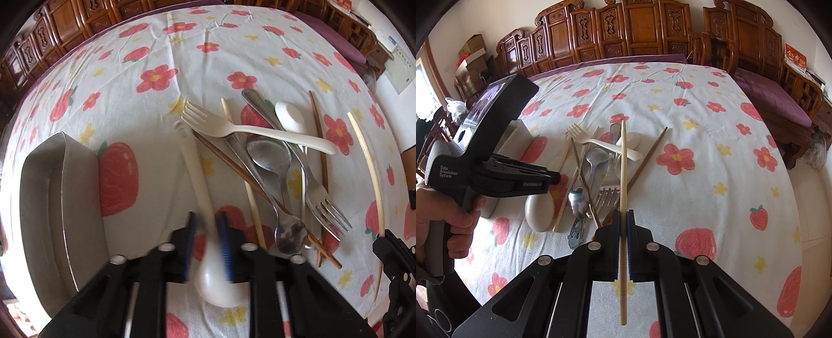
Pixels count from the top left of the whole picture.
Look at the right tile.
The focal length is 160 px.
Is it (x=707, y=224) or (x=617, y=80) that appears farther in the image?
(x=617, y=80)

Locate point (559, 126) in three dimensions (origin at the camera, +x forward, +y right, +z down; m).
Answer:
(0.308, -0.134, -0.102)

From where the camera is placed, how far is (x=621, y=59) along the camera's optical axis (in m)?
0.88

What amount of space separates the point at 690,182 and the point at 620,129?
147mm

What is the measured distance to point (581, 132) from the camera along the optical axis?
11.05 inches

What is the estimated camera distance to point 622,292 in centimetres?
9.6

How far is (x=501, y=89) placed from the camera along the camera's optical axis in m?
0.09

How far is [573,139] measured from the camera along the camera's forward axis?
0.898 ft

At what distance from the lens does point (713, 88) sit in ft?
1.09

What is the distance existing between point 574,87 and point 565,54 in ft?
3.34

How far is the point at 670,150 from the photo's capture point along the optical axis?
226 mm

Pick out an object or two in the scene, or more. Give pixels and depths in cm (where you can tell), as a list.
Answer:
- pale chopstick (623, 169): 15.0 cm
- purple-cushioned bench (775, 104)

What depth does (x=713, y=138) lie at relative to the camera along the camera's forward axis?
0.756 feet

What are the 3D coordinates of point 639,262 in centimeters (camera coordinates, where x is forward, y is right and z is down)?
(7.0, 0.8, 4.3)

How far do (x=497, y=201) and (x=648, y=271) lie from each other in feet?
0.93

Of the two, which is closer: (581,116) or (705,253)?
(705,253)

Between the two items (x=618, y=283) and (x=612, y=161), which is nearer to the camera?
(x=618, y=283)

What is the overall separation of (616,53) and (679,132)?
3.689 feet
